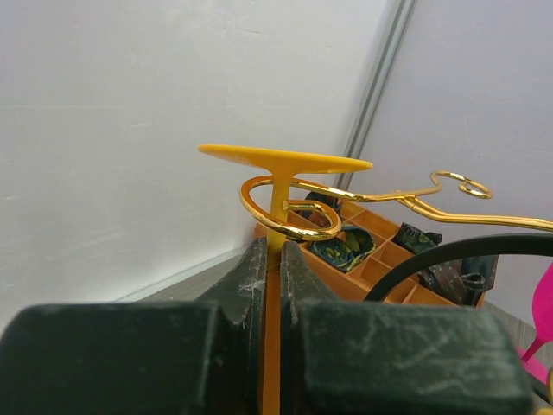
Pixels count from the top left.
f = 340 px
[request] the depth at pixel (507, 87)?
A. 57 centimetres B. 39 centimetres
[reply] A
[request] Depth comparison between pixel (68, 239) and pixel (210, 260): which is farther?
A. pixel (210, 260) B. pixel (68, 239)
[reply] A
[request] What's the camera's distance to pixel (140, 281)?
A. 63 centimetres B. 45 centimetres
[reply] B
[request] Order pixel (448, 76) and pixel (100, 292) by distance to the camera: which is closest?
A. pixel (448, 76) B. pixel (100, 292)
[reply] B
[request] Range to pixel (515, 199)?
A. 131 centimetres B. 288 centimetres C. 630 centimetres D. 60 centimetres
[reply] D
[request] Pixel (68, 239) is how far from pixel (100, 292)?
A. 16 centimetres B. 3 centimetres C. 5 centimetres D. 9 centimetres
[reply] D
